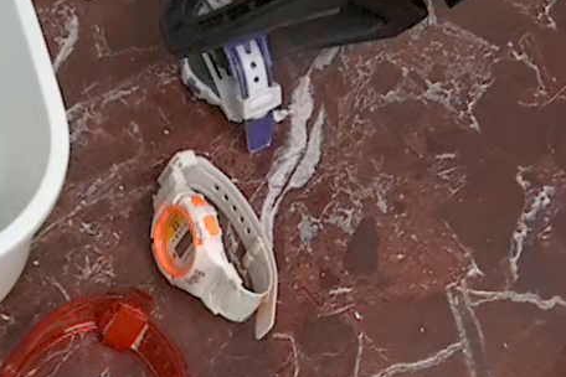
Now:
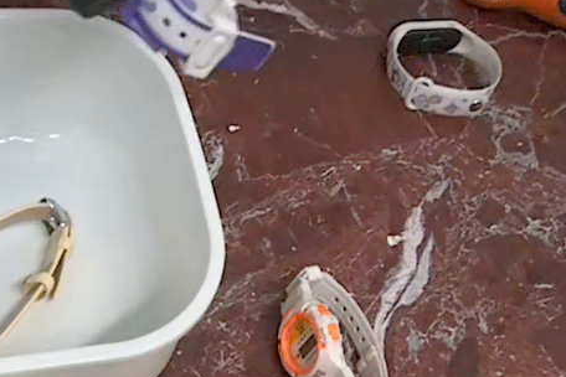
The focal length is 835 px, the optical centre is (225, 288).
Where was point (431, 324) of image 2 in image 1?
[325, 207]
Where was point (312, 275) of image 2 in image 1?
[186, 162]
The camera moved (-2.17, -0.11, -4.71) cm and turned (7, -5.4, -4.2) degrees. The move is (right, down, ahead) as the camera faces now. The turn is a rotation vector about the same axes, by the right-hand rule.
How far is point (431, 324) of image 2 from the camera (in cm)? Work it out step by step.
Same point in image 1: (325, 207)
Lens distortion: small
With the camera's turn undone = (325, 207) rotated by (-7, 5.4, 4.2) degrees = (407, 319)
Disparity in x = 407 - 431 = -24 px
Pixels from centre = 407 - 225 = 182 px
Depth = (focal length * move right - pixels from centre * move ahead) / disparity = (835 * (-2.17) - 182 * (-4.71)) / (-24) = (-1811.95 - (-857.22)) / (-24) = -954.73 / (-24) = 39.8 cm
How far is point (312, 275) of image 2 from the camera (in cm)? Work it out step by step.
Same point in image 1: (186, 162)
Lens distortion: small, but non-square pixels can throw off triangulation
Depth by eye ~ 37.9 cm
